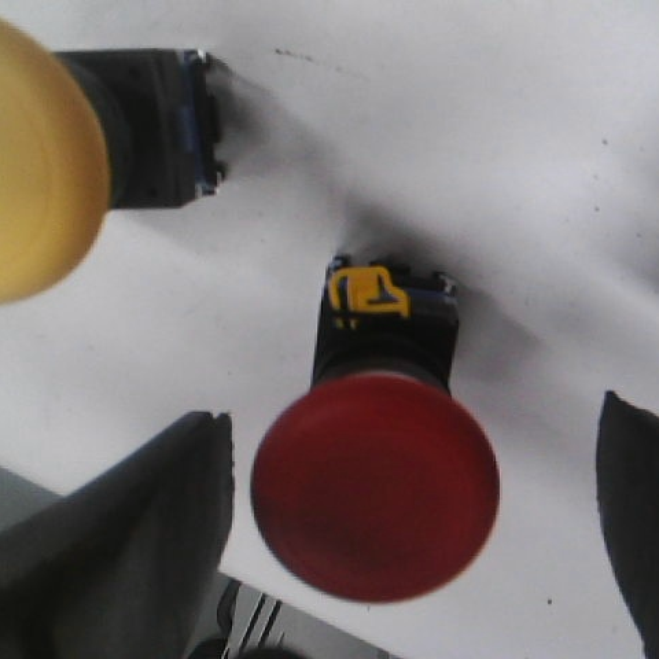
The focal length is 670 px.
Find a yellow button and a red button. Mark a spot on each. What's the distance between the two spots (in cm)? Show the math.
Yellow button: pixel (40, 147), depth ≈ 8.5 cm
Red button: pixel (376, 493), depth ≈ 10.0 cm
Gap in the image plane ≈ 6.3 cm
Depth gap = 10.0 − 8.5 = 1.5 cm
Total distance = √(gap in the image plane² + depth gap²) = √(6.3² + 1.5²) = 6.5 cm
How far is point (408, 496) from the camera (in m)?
0.10
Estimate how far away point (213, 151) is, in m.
0.15
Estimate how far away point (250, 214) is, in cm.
16.4
